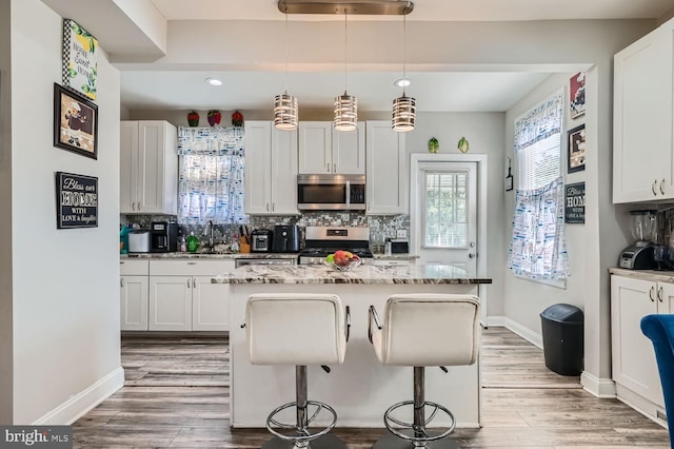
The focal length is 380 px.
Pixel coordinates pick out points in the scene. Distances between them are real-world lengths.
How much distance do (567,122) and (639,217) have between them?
1130 millimetres

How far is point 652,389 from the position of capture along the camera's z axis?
230 cm

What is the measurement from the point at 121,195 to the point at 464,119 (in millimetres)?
4202

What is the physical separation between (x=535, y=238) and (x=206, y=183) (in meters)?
3.75

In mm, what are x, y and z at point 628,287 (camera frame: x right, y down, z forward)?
(1903, 409, 2500)

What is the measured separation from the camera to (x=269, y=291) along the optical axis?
90.0 inches

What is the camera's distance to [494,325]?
184 inches

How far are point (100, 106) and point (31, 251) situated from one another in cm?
114

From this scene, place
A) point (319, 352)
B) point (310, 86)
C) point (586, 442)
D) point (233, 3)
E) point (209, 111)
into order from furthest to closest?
1. point (209, 111)
2. point (310, 86)
3. point (233, 3)
4. point (586, 442)
5. point (319, 352)

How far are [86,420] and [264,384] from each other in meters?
1.15

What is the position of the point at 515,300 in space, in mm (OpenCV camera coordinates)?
(2063, 882, 4422)

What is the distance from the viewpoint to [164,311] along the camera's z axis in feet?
13.5

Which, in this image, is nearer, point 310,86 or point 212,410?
point 212,410

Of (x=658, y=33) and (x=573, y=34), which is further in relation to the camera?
(x=573, y=34)

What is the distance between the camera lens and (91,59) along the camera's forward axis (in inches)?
99.3

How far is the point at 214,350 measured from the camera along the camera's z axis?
3.76m

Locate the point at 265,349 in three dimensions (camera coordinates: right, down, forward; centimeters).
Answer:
(-33, 58, 177)

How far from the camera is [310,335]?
5.78 ft

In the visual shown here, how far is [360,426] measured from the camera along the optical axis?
7.55 feet

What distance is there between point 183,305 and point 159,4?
2847 millimetres

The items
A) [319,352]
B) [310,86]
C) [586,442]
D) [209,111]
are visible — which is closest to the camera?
[319,352]

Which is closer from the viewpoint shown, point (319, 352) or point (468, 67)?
point (319, 352)

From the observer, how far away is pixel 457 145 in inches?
188
